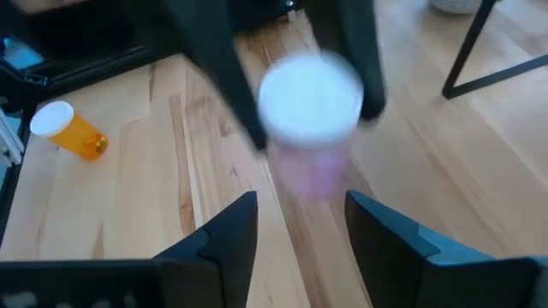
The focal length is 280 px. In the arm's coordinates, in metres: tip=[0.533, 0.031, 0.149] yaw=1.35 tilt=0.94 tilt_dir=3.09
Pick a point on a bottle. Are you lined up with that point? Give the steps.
Bottle: pixel (310, 128)
Spot straight below the gripper: (330, 270)
Gap right in the picture ≈ 0.006 m (as if seen from straight overhead; perspective puts the point's pixel left of the landing spot)
Gap up in the picture ≈ 0.012 m
Picture right, in the arm's axes = (cos(yaw), sin(yaw)) = (cos(1.35), sin(1.35)) = (0.219, 0.976)
Picture up, in the arm's axes = (-sin(yaw), cos(yaw)) = (-0.976, 0.219)
Move = gap right × picture right + gap up × picture up = 0.006 × (0.219, 0.976) + 0.012 × (-0.976, 0.219) = (-0.010, 0.008) m
New position = tip + move = (0.533, 0.031) + (-0.010, 0.008) = (0.523, 0.039) m
Length of the move = √((-0.010)² + 0.008²) = 0.013 m
Lined up (within 0.02 m)? 0.013 < 0.02, so yes
